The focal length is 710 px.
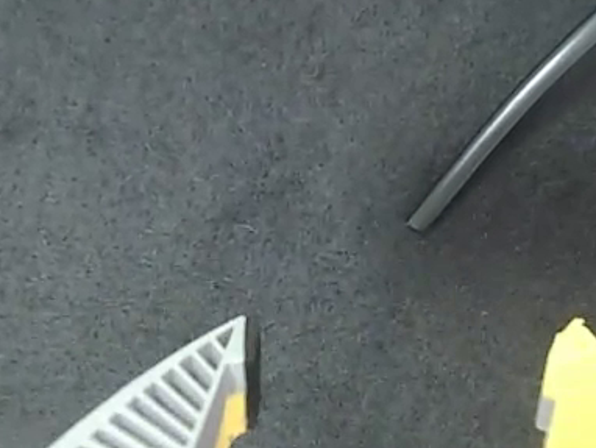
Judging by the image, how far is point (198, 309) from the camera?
17.6 cm

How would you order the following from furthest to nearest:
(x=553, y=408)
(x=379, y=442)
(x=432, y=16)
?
(x=379, y=442), (x=432, y=16), (x=553, y=408)

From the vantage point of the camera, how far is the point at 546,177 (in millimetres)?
163

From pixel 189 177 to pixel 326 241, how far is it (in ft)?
0.12

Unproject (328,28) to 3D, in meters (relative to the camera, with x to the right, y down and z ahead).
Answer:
(0.007, -0.043, 0.158)

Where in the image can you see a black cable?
(532, 99)

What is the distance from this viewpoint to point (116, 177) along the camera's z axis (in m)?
0.17

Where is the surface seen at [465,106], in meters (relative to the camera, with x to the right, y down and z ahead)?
(0.038, -0.026, 0.160)

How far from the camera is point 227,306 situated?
0.17 metres

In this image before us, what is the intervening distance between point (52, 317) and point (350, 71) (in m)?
0.10

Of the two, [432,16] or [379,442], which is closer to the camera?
[432,16]

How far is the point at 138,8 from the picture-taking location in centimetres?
16.0

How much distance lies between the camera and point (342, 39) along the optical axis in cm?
15.8

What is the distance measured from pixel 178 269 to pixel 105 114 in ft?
0.13

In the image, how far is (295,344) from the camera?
177mm

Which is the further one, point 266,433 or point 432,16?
point 266,433

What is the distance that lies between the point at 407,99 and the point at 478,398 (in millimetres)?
76

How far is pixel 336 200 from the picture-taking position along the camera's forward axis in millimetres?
167
